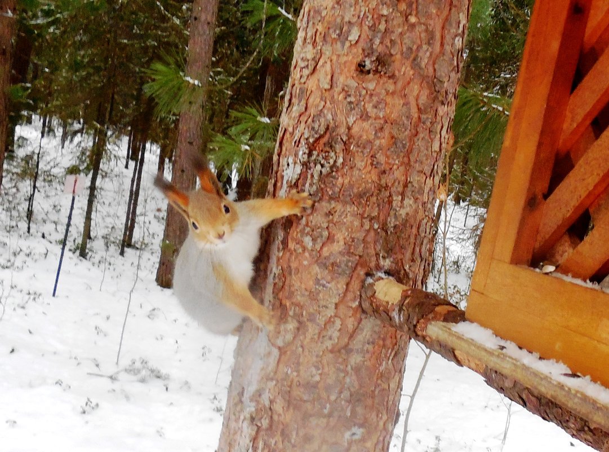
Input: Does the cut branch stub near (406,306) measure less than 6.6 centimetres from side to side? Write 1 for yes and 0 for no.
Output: 1
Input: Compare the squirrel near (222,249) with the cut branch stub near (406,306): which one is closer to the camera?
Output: the cut branch stub
